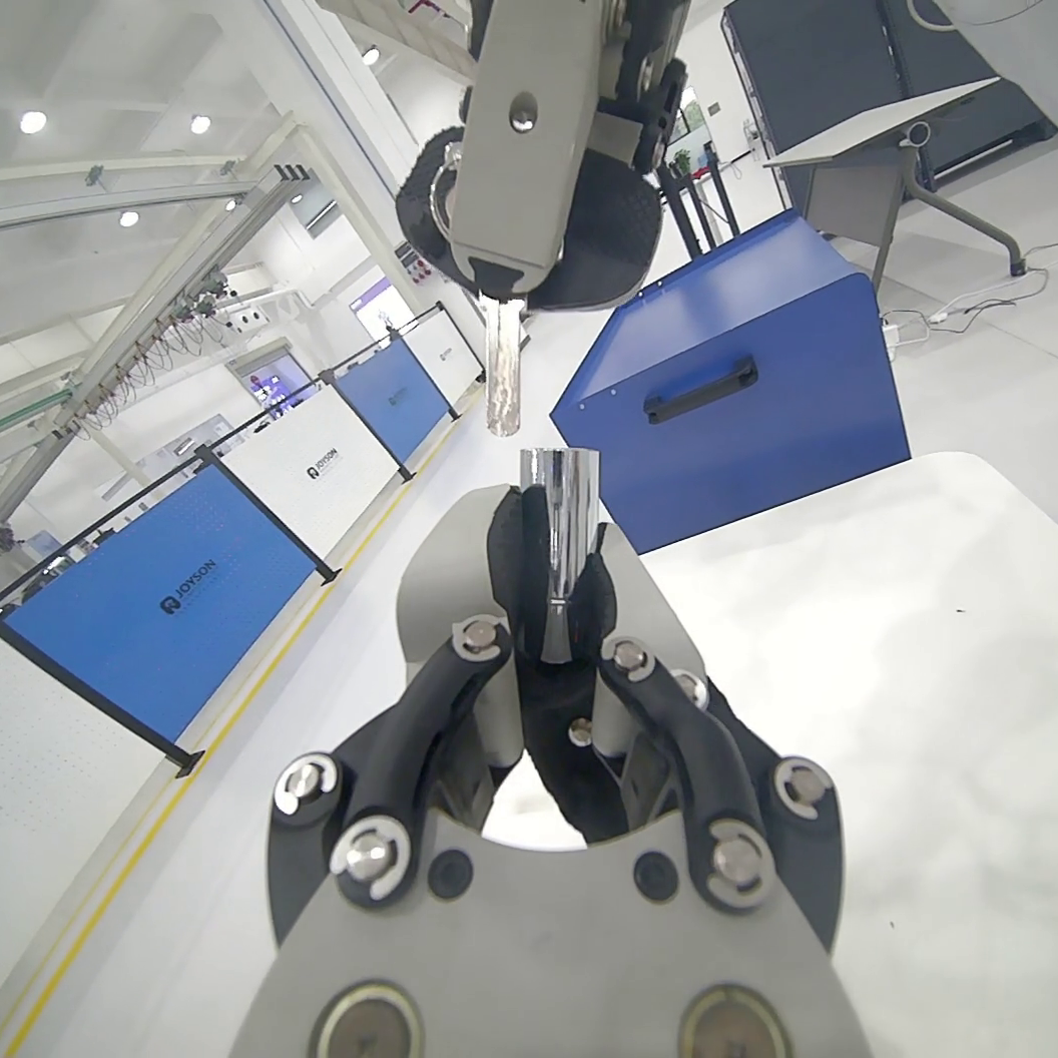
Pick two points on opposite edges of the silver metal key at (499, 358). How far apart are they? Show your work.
Actual span ≈ 2.9 cm
Opposite edges: (497, 436), (502, 303)
Apparent span = √((502 − 497)² + (436 − 303)²) = 133 px
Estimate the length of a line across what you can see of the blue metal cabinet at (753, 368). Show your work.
Actual span ≈ 40.4 cm
Opposite edges: (564, 437), (879, 323)
Apparent span = √((879 − 564)² + (437 − 323)²) = 335 px
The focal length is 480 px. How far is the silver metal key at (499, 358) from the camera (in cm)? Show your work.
Distance from the camera = focal length × actual span / apparent span = 480 × 2.9 / 133 = 10.5 cm
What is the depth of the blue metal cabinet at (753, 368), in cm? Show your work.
Distance from the camera = focal length × actual span / apparent span = 480 × 40.4 / 335 = 57.9 cm
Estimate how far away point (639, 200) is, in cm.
10.8
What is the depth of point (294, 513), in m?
3.583
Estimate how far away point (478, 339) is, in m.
6.364
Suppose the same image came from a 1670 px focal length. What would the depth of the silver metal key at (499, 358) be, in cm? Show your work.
Distance from the camera = focal length × actual span / apparent span = 1670 × 2.9 / 133 = 36.4 cm
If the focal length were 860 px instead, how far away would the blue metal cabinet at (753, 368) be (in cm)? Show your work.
Distance from the camera = focal length × actual span / apparent span = 860 × 40.4 / 335 = 103.7 cm
